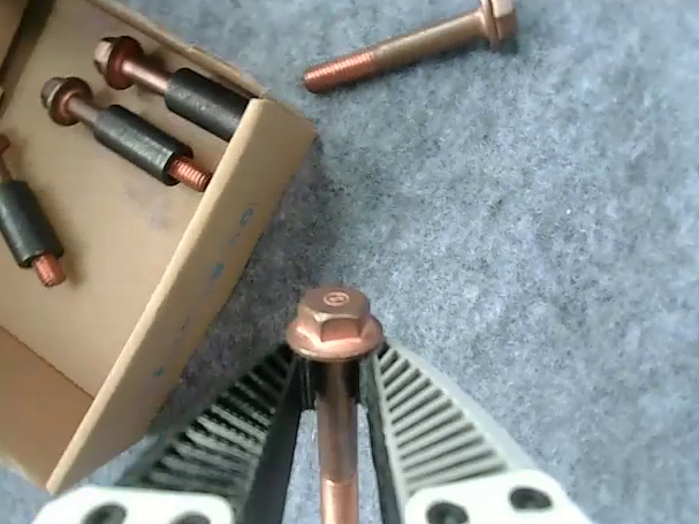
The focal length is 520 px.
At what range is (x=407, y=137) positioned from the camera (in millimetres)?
189

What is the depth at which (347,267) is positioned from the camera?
19.9 centimetres

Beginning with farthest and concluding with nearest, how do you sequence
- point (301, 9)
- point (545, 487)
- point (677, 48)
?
point (301, 9) → point (677, 48) → point (545, 487)

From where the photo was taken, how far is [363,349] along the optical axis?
0.349ft

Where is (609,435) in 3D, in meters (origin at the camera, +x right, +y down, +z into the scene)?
(0.091, 0.061, 0.181)

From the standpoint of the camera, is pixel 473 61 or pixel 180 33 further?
pixel 180 33

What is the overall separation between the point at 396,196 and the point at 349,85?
0.145ft

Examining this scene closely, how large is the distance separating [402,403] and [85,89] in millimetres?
185

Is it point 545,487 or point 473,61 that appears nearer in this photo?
point 545,487

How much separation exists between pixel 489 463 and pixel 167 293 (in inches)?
4.40

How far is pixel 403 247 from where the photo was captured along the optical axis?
0.193 meters

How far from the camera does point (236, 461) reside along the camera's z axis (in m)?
0.086

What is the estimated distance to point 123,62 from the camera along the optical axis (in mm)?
195

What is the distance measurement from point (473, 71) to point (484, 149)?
2.7 centimetres

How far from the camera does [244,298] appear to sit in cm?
21.0

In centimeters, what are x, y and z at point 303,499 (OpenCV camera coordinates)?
(-1.9, 9.6, 21.0)

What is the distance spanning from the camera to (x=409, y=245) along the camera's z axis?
192 mm

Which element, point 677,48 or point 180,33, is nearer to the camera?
point 677,48

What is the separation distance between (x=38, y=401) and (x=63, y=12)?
0.159m

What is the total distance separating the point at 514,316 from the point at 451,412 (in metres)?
0.100

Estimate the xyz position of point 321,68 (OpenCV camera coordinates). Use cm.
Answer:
(-1.0, -6.9, 18.7)

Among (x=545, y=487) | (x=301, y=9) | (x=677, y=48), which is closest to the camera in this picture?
(x=545, y=487)

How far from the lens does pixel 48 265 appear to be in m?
0.214
